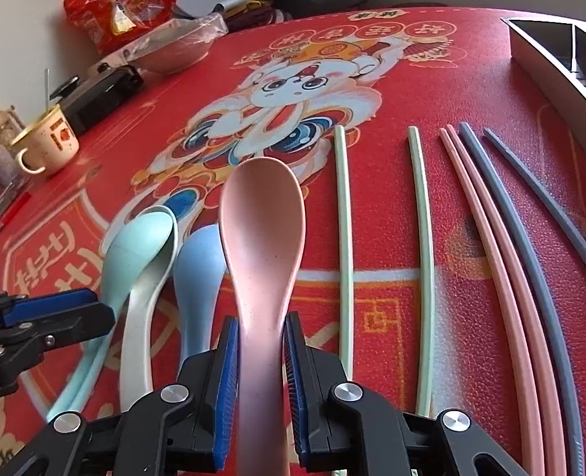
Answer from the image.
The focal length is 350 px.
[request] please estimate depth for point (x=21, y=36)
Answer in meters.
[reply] 0.542 m
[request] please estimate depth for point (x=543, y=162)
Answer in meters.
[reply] 0.170 m
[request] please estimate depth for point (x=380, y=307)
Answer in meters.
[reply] 0.146 m
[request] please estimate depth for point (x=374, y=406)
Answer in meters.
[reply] 0.072 m
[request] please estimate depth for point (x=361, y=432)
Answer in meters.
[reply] 0.064 m
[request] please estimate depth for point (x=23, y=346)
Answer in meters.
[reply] 0.112 m
